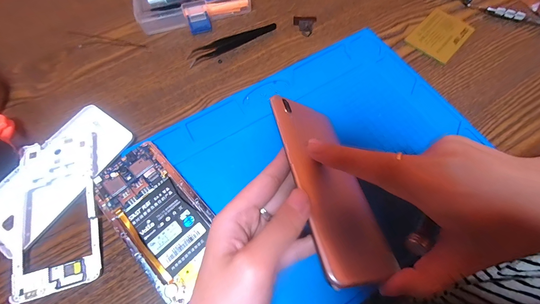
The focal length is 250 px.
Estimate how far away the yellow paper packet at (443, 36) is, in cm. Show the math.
Edges: (456, 17), (424, 53)
True size across the line of sight ≈ 6.0 cm
Apparent size = √((456 − 424)² + (53 − 17)²) = 48 px
Distance = focal length × true size / apparent size = 250 × 6.0 / 48 = 31.2 cm
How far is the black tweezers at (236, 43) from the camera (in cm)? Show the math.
Edges: (192, 61), (276, 24)
True size across the line of sight ≈ 11.4 cm
Apparent size = √((276 − 192)² + (61 − 24)²) = 92 px
Distance = focal length × true size / apparent size = 250 × 11.4 / 92 = 31.0 cm
